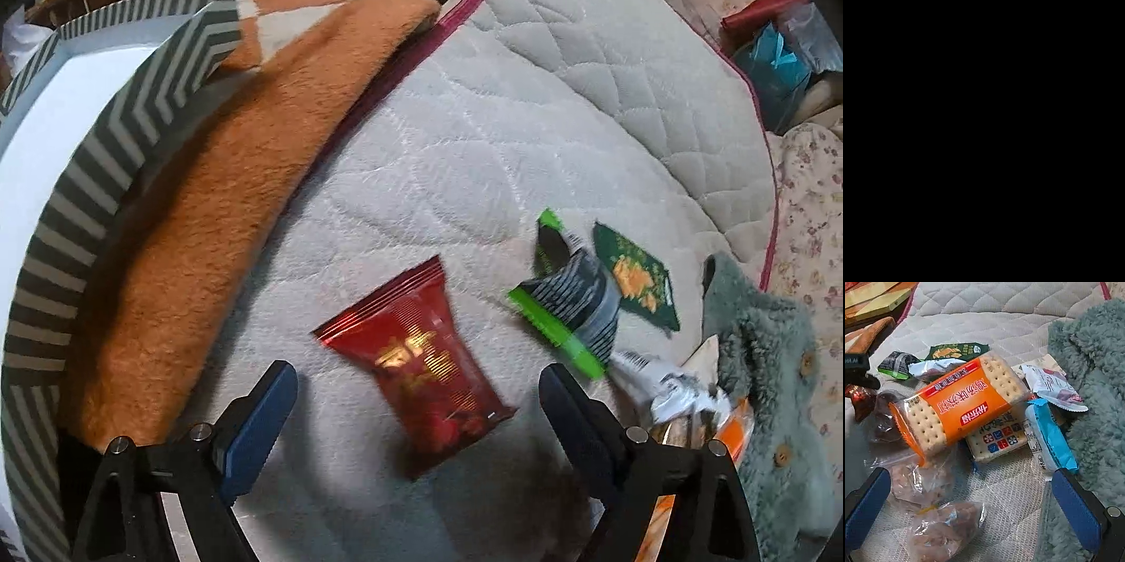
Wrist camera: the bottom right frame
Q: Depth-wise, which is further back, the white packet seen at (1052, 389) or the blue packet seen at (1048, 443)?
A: white packet
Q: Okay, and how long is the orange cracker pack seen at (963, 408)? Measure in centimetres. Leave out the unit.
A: 11.6
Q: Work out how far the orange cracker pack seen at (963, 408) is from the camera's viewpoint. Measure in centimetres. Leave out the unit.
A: 16.1
